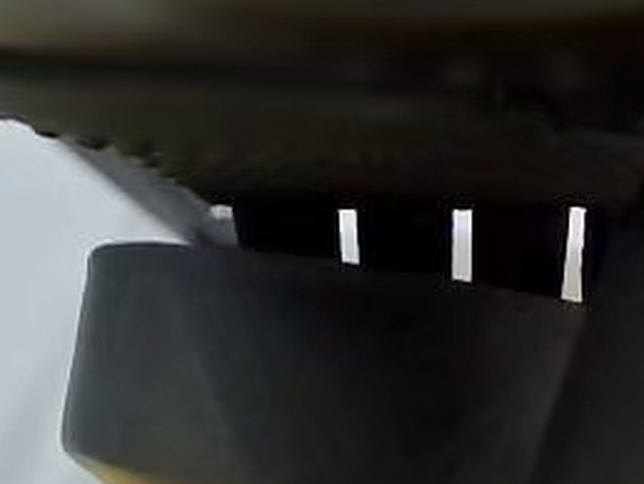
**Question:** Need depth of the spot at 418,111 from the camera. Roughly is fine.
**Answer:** 6 cm

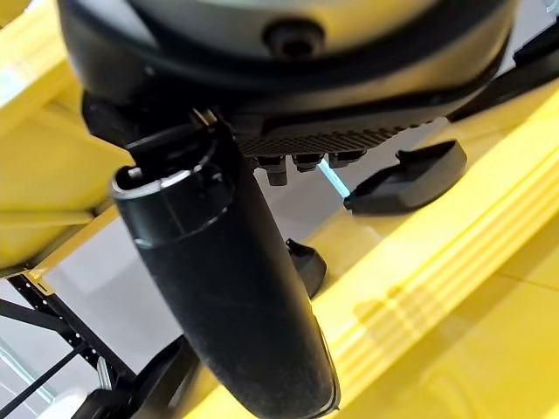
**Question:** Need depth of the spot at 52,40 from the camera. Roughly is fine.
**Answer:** 23 cm

